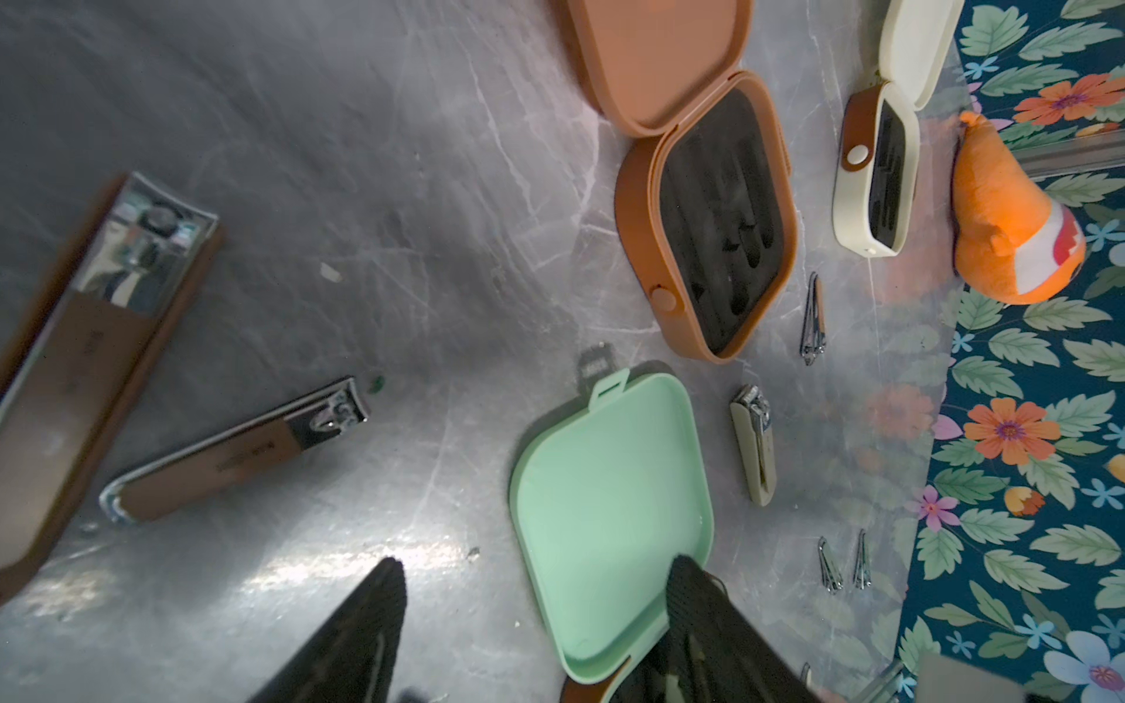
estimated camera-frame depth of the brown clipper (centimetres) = 9.6
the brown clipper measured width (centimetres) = 1.2
